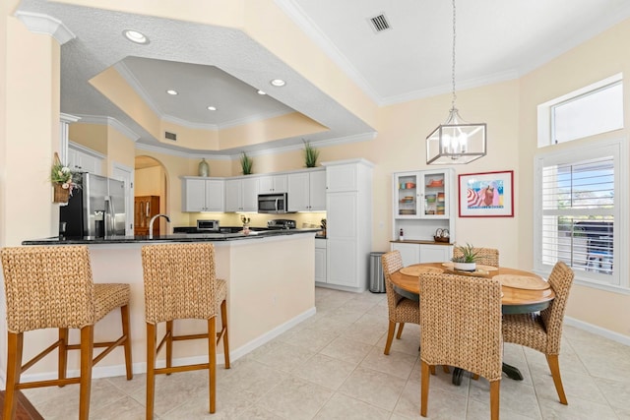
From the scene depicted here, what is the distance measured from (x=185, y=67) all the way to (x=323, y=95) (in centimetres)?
192

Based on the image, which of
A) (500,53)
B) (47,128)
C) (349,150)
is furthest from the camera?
(349,150)

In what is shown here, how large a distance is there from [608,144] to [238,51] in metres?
3.95

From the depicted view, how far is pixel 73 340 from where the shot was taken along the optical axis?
2184 millimetres

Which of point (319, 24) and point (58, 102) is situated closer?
point (58, 102)

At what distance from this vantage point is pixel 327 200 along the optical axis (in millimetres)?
5070

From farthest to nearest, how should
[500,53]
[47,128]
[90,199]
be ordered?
[500,53] → [90,199] → [47,128]

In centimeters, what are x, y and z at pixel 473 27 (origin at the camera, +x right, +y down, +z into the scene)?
(179, -206, 314)

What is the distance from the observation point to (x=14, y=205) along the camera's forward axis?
207 centimetres

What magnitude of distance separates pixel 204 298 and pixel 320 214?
3.96 metres

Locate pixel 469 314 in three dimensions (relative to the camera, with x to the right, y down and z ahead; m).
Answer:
(0.91, 0.62, 1.64)

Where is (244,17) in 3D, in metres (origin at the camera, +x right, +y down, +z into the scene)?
(-0.58, -1.60, 2.31)

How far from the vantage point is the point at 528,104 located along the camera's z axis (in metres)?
3.92

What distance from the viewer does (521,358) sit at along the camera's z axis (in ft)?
8.32

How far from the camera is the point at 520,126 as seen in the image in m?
4.04

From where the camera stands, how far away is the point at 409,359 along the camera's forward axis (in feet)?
8.33

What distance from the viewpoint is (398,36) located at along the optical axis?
3.32 meters

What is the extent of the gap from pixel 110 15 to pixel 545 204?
5.04 meters

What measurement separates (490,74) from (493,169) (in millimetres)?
1414

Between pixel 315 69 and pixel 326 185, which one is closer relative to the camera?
pixel 315 69

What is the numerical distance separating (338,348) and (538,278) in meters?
1.90

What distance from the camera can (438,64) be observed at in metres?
3.91

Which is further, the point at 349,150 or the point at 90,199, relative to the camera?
the point at 349,150
